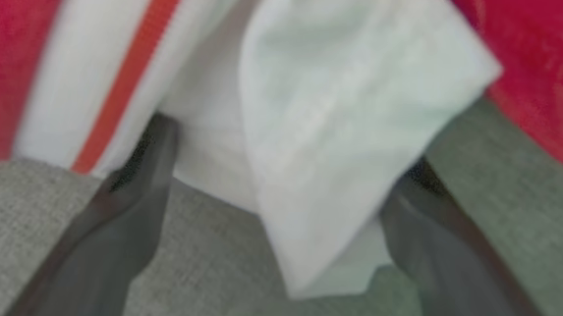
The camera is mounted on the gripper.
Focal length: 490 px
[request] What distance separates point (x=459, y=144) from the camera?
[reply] 9.7 cm
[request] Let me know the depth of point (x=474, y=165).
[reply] 9.8 cm
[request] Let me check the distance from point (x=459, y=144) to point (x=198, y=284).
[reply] 6.0 cm
